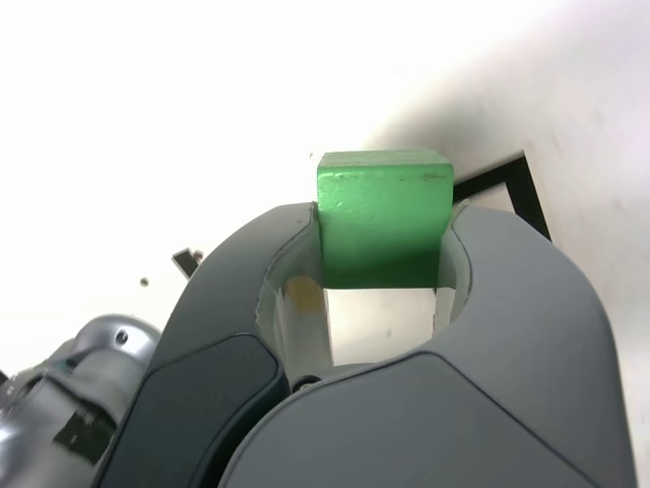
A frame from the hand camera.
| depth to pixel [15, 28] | 27.3 cm |
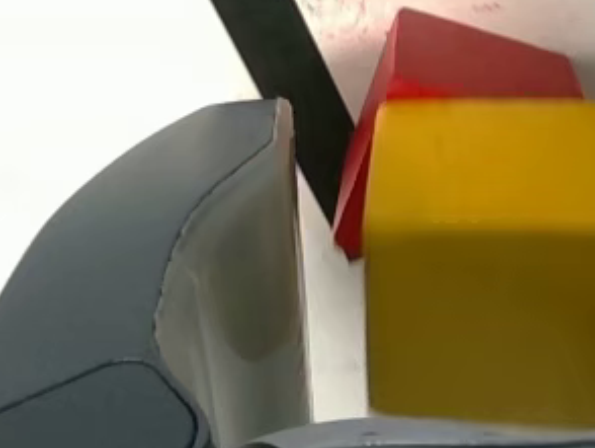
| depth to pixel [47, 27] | 18.8 cm |
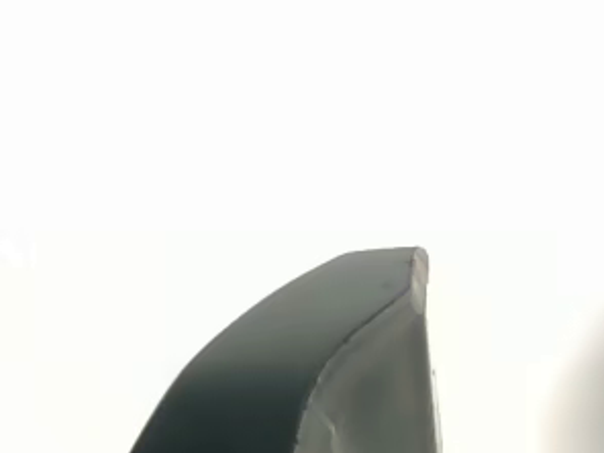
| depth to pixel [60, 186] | 38.8 cm |
